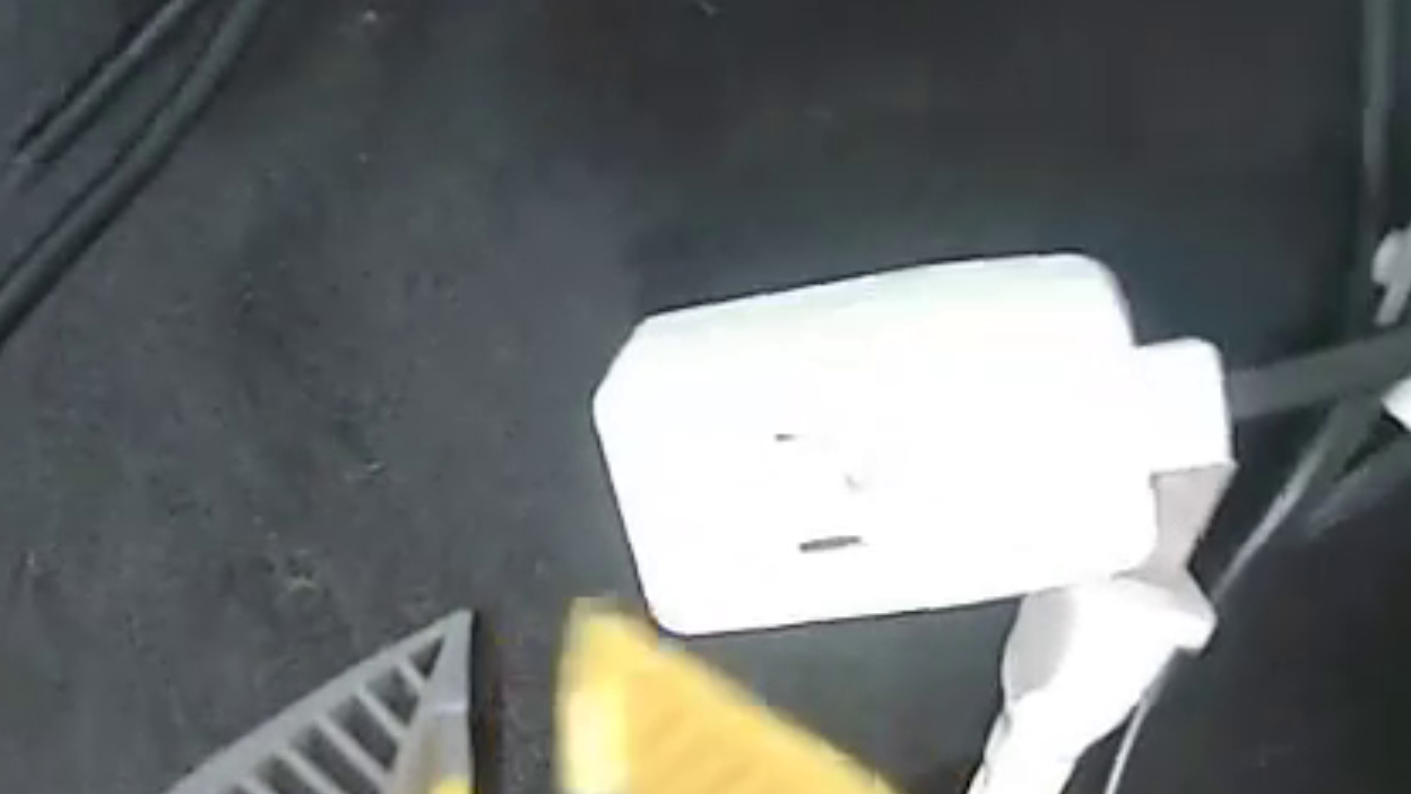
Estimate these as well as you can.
Hey, how wide's the white socket block? Measure in centimeters.
3.1 cm or so.
Longest visible extent of the white socket block? Measure in centimeters.
5.5 cm end to end.
Give the depth of the white socket block relative to the camera. Measure in centimeters.
13.6 cm or so.
